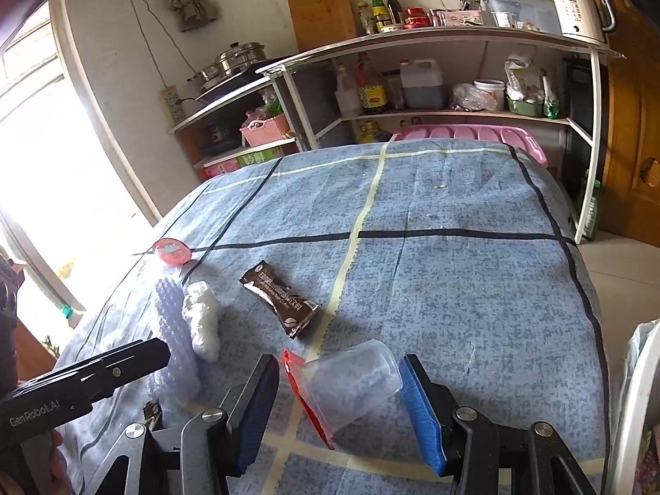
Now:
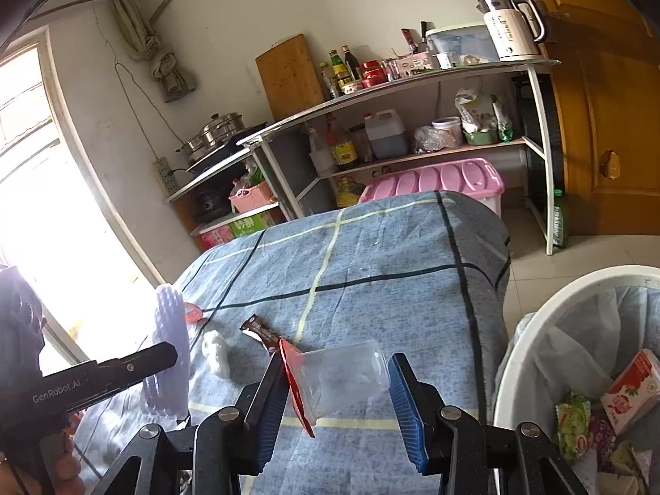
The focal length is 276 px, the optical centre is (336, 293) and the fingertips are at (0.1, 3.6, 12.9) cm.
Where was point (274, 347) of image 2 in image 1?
[293, 320]
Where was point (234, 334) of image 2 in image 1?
[232, 288]
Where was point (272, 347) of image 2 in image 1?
[290, 318]
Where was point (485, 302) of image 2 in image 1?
[594, 296]
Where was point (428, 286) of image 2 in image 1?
[530, 258]
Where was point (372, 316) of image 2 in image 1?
[459, 290]
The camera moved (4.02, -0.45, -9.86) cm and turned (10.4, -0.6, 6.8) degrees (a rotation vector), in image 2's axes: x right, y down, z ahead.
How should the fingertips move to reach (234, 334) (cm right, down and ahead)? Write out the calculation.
Match in image 1: (232, 288)
Lens distortion: too large to triangulate
Depth by eye ≈ 30.9 cm
Right of the camera ≈ -12.1 cm
Down from the camera ≈ 4.9 cm
Offset = (right, down, depth) − fingertips = (-12.1, 4.9, 30.9) − (0.1, 3.6, 12.9) = (-12.2, 1.3, 18.0) cm
Would the fingertips close on that exact spot? no
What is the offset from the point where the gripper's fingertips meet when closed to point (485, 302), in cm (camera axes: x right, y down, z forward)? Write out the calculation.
Match in image 1: (594, 296)
Lens distortion: too large to triangulate
Depth by eye ≈ 21.5 cm
Right of the camera ≈ 12.9 cm
Down from the camera ≈ 0.8 cm
Offset = (right, down, depth) − fingertips = (12.9, 0.8, 21.5) − (0.1, 3.6, 12.9) = (12.8, -2.8, 8.6) cm
Would the fingertips close on that exact spot? no
